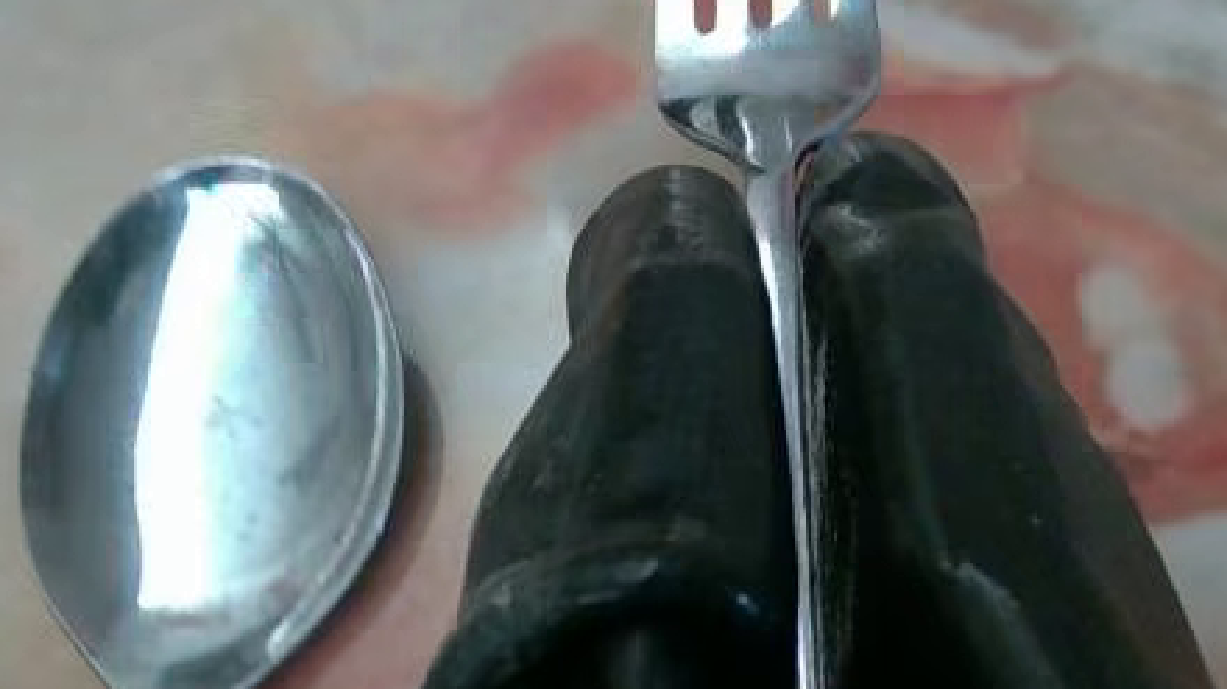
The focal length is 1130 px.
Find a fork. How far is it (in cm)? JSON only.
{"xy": [759, 93], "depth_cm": 12.3}
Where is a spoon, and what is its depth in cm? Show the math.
Location: (213, 414)
Edge pixels: (40, 573), (355, 573)
Size in pixels = 355 - 40 = 315 px
Real size ≈ 3.1 cm
Depth = focal length * real size / size in pixels = 1130 * 3.1 / 315 = 11.1 cm
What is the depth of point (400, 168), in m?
0.15
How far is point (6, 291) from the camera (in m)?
0.13
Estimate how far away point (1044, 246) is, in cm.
14.9
